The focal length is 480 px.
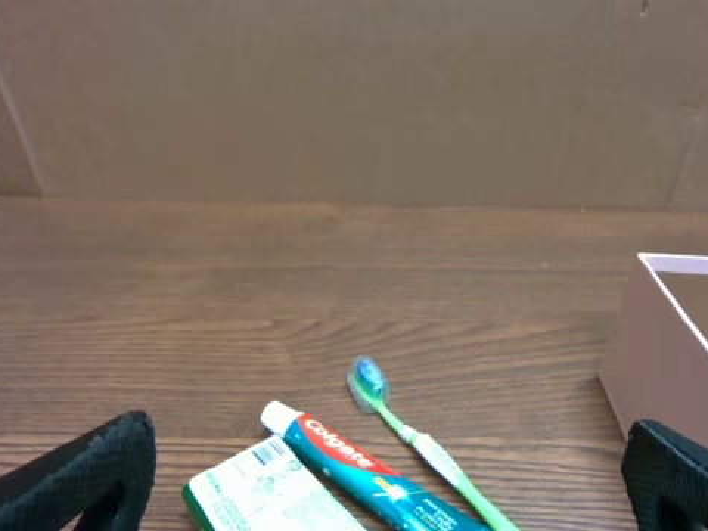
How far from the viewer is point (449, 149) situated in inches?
22.76

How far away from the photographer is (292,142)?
1.924 feet

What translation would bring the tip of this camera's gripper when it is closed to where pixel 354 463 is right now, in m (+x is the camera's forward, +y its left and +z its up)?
(0.170, 0.006, -0.076)

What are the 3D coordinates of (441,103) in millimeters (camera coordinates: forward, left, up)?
(550, -103, 188)

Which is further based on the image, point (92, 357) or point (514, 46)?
point (514, 46)

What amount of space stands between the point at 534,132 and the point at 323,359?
0.383 metres

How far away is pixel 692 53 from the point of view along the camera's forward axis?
1.642 ft

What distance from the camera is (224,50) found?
0.538 m

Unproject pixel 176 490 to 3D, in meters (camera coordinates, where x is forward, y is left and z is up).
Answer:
(0.277, 0.100, -0.127)

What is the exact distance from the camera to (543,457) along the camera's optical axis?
0.286 metres

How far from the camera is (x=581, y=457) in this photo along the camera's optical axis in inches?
11.21

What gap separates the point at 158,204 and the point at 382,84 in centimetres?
31.9

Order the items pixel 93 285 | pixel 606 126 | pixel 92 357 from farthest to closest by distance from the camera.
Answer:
pixel 606 126 > pixel 93 285 > pixel 92 357

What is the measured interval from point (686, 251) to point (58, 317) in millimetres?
626

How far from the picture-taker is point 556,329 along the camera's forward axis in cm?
39.2

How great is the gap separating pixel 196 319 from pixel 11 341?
0.139 metres

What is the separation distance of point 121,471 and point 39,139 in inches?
25.63

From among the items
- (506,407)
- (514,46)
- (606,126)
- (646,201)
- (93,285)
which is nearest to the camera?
(506,407)

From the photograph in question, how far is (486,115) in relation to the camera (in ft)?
1.816

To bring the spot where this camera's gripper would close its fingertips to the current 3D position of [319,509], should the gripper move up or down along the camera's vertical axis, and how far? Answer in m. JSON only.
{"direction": "down", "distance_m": 0.085}

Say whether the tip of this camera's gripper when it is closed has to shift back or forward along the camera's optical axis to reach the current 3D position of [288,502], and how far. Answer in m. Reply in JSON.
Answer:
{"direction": "forward", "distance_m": 0.143}

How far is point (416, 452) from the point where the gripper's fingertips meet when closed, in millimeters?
216

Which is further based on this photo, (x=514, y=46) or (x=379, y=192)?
(x=379, y=192)

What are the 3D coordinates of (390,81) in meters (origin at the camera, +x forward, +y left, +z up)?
(0.542, -0.042, 0.208)

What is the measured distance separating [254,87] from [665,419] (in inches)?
20.01

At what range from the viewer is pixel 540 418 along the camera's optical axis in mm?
312

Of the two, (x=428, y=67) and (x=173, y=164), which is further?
(x=173, y=164)
